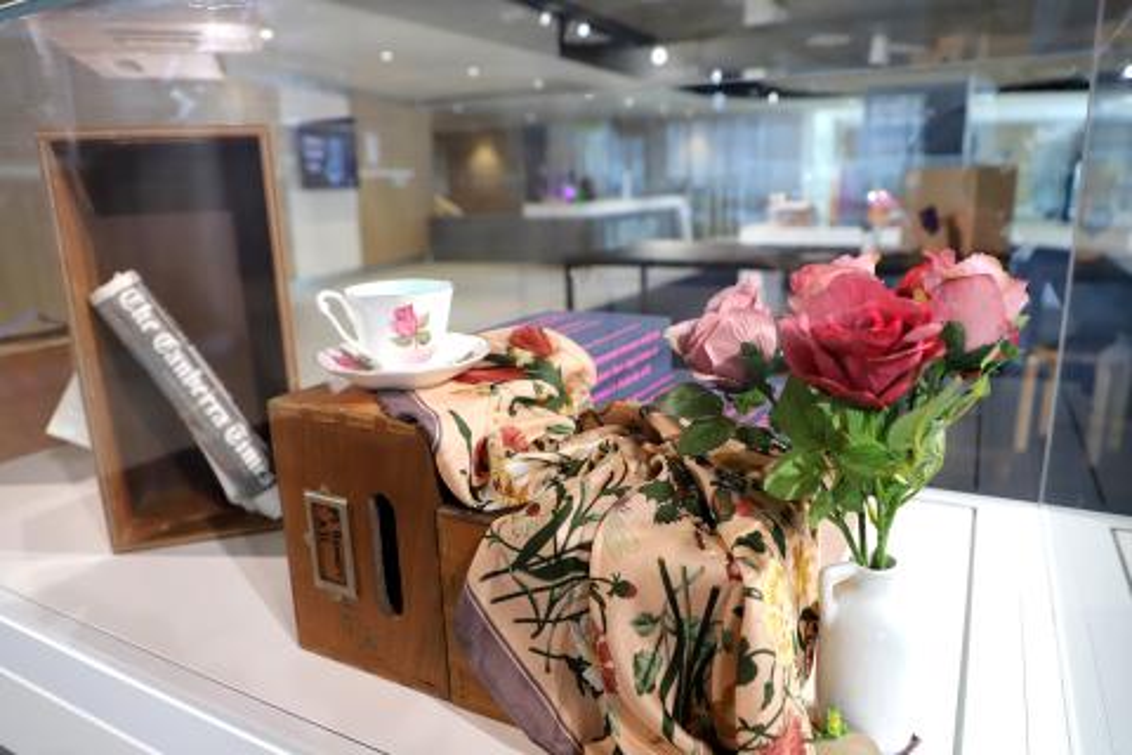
the folded newspaper z distance from camera ... 117 centimetres.
the spot at pixel [904, 333]/the spot at pixel [380, 609] farther from lens ... The spot at pixel [380, 609].
viewer distance to the white saucer ... 89 centimetres.
3D dist the white teacup at [392, 317] to the white saucer at [413, 373] ... 6 centimetres.
